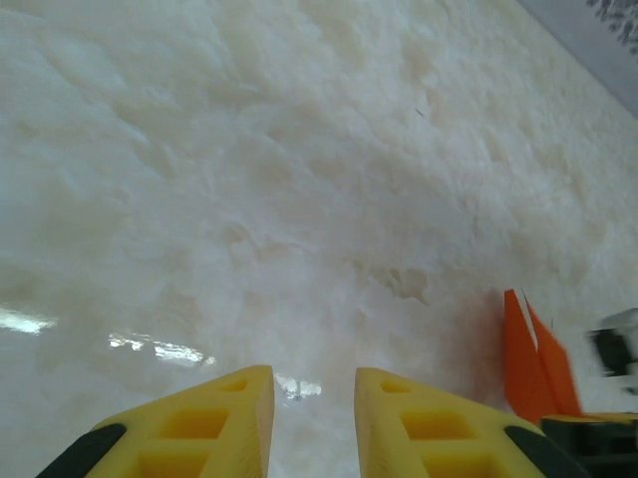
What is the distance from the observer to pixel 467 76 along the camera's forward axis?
414 mm

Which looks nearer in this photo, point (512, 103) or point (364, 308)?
point (364, 308)

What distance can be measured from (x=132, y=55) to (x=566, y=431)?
0.326 m

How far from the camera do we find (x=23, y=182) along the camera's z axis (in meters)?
0.195

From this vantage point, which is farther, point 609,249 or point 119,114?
point 609,249

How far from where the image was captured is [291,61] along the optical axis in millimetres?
296

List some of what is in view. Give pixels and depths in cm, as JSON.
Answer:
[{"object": "plane", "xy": [530, 359], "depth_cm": 30.3}]

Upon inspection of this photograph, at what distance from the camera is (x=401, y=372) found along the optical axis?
0.291m

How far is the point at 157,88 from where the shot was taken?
0.239m

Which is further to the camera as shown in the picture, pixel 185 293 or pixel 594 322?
pixel 594 322

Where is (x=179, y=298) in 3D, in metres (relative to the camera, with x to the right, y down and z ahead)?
(-0.075, 0.032, 0.222)

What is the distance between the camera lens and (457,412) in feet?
0.228

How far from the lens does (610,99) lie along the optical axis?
1.993 ft

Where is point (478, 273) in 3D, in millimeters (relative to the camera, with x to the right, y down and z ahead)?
(151, 28, 357)

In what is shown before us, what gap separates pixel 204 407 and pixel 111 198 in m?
0.178

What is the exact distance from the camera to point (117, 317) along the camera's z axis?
205 mm

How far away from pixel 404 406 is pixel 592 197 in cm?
56.6

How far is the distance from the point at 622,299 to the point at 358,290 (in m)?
0.415
